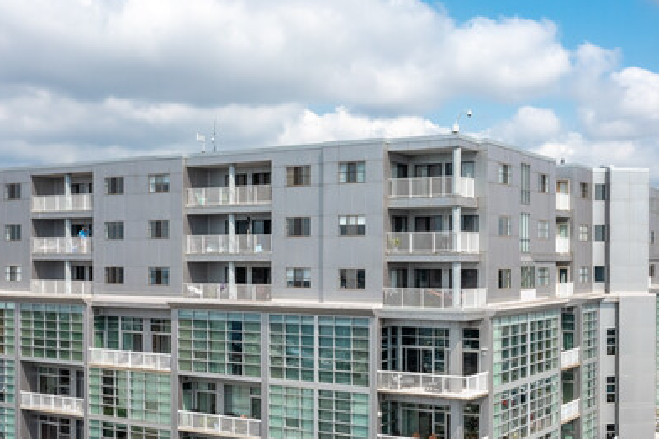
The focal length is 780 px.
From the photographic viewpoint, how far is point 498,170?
123 ft

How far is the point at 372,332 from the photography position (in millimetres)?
34844

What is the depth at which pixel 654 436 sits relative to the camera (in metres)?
50.1

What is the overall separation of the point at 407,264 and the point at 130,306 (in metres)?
16.0

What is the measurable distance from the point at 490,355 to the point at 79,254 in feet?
82.1

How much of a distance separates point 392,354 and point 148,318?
14.7 metres

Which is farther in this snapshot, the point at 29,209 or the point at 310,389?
the point at 29,209

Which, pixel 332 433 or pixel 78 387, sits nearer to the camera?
pixel 332 433

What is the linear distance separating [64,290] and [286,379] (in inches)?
653

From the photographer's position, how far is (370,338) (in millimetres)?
34925

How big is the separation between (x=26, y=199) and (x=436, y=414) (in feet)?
94.2

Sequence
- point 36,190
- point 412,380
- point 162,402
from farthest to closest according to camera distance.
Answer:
1. point 36,190
2. point 162,402
3. point 412,380

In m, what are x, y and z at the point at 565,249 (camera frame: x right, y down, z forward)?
(14.46, 1.84, 47.01)

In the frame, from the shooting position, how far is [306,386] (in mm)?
36576

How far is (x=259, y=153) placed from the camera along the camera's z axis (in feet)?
130

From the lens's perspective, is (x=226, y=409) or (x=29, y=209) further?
(x=29, y=209)

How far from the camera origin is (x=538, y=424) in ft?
128

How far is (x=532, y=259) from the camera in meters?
41.2

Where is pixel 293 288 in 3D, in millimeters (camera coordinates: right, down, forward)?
(-1752, 3395, 38409)

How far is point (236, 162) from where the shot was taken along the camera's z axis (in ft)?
133

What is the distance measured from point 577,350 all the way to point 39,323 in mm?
31570

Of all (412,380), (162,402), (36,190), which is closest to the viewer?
(412,380)

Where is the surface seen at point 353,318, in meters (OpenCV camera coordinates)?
(1.12, 4.52, 35.40)
